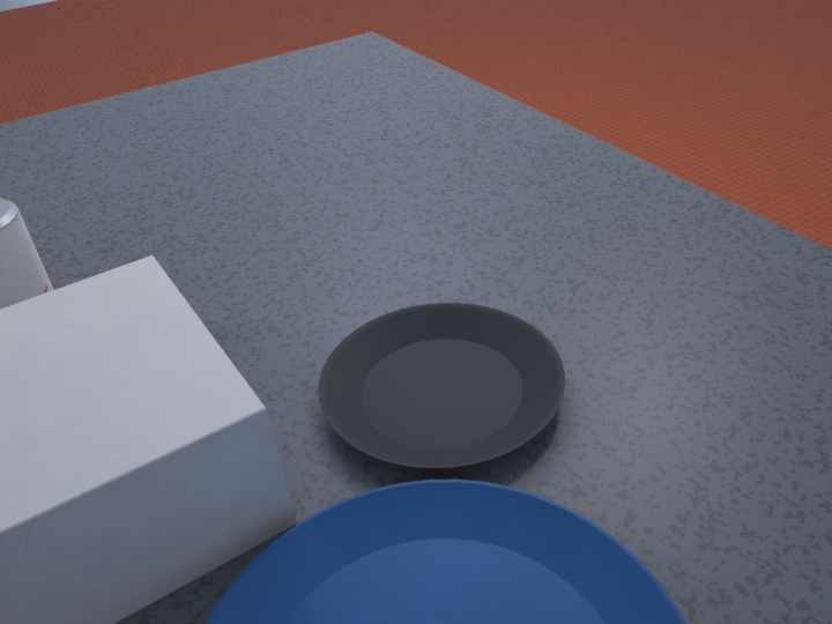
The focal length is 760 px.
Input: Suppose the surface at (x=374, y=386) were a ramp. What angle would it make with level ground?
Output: 0°
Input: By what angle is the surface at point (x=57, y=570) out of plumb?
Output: 0°
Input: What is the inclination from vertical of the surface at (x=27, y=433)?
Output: 90°
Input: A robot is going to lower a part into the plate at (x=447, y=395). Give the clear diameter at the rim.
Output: 0.168 meters
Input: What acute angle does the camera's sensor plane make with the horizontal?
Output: 54°
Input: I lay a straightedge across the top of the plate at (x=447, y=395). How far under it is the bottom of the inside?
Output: 0.014 meters
